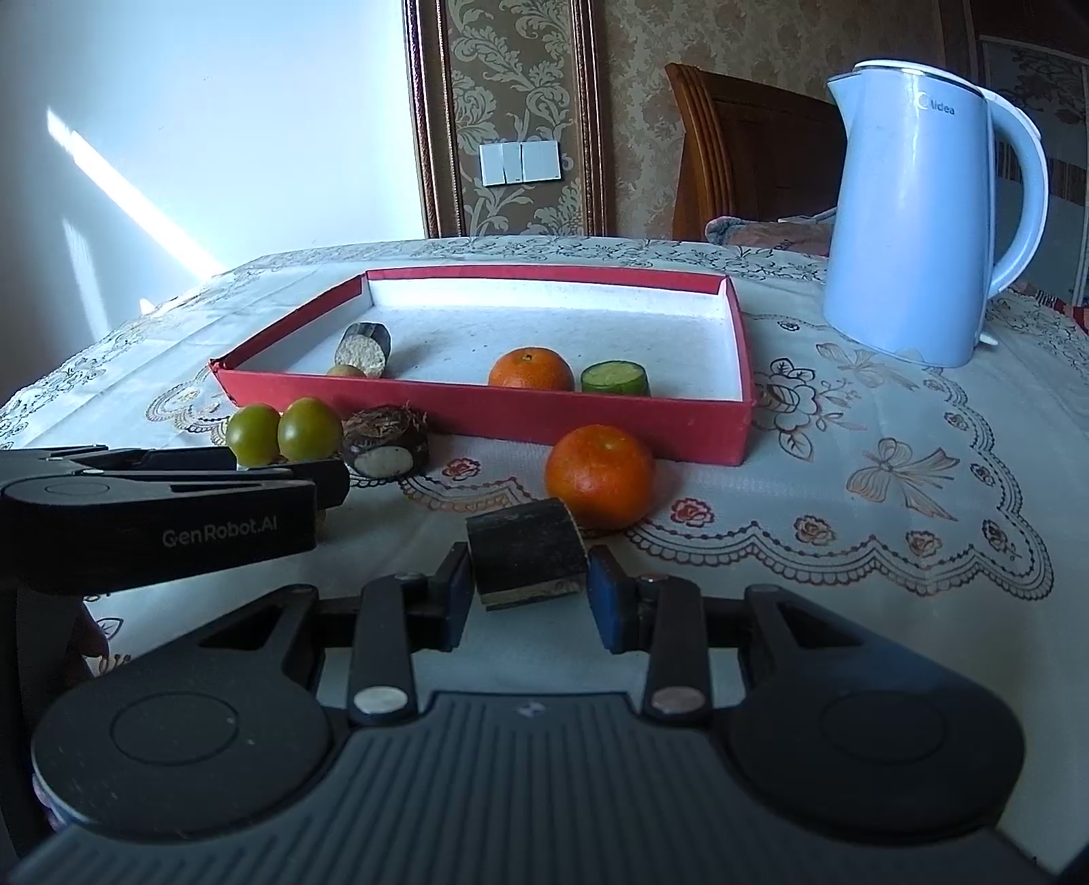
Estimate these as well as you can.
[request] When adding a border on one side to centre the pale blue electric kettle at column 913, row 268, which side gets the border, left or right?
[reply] right
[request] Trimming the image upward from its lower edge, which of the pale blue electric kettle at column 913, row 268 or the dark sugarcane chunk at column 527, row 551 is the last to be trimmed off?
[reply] the pale blue electric kettle
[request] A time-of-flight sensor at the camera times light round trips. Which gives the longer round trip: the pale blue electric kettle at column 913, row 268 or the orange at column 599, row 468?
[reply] the pale blue electric kettle
